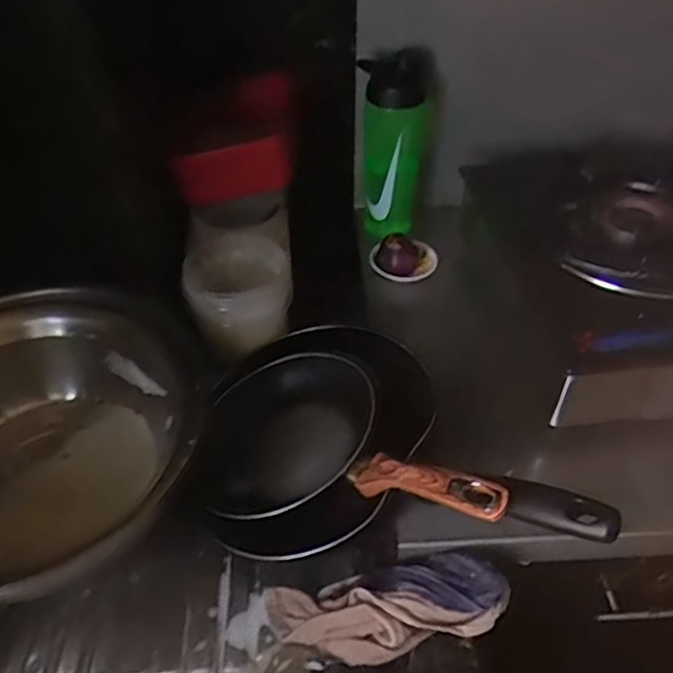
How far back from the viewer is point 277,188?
0.759 m

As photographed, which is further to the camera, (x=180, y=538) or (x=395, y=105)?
(x=395, y=105)

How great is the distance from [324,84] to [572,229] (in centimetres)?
36.7

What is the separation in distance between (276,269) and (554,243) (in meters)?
0.317

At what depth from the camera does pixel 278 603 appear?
55.2cm

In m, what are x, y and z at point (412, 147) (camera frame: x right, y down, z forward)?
(0.095, -0.239, 0.781)

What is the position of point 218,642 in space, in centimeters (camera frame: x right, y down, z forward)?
(-10.2, 26.3, 53.2)

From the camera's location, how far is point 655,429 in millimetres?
642

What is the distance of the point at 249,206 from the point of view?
77.3 centimetres

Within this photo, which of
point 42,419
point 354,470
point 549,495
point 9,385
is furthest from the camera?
point 42,419

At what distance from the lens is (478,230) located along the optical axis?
2.425 feet

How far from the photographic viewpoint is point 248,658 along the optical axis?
0.525m

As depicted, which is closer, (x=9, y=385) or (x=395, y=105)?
(x=9, y=385)

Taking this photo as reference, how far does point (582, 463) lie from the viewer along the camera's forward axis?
69.1 centimetres

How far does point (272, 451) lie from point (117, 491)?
0.174m

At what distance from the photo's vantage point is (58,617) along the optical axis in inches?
21.74

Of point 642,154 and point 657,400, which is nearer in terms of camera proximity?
point 657,400

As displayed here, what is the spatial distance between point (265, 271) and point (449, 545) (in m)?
0.359

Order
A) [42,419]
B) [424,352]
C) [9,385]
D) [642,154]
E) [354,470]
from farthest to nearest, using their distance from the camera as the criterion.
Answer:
[642,154] > [424,352] > [42,419] > [9,385] > [354,470]

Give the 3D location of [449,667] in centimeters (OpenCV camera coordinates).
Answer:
(9.5, 27.9, 52.1)

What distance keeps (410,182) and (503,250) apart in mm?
177

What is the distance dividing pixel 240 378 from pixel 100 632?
28.0cm

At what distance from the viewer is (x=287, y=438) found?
0.662 metres
